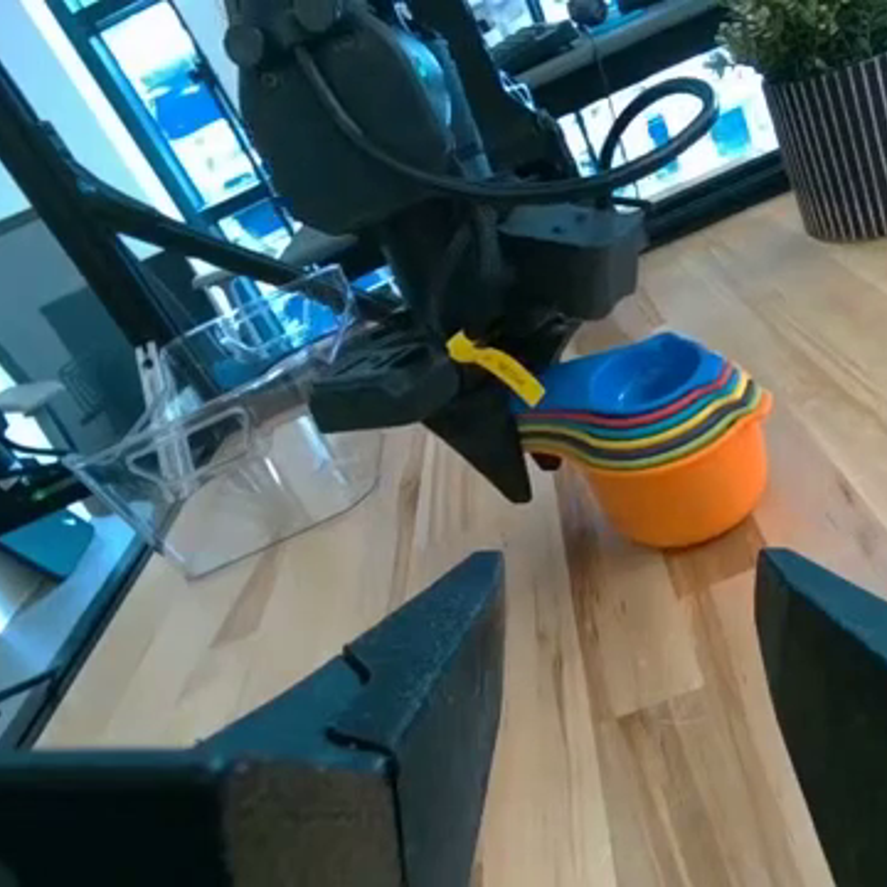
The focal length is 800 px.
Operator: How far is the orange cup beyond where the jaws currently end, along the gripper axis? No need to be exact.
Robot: 21 centimeters.
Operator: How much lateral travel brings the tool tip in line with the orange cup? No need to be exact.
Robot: Right: 4 centimeters.
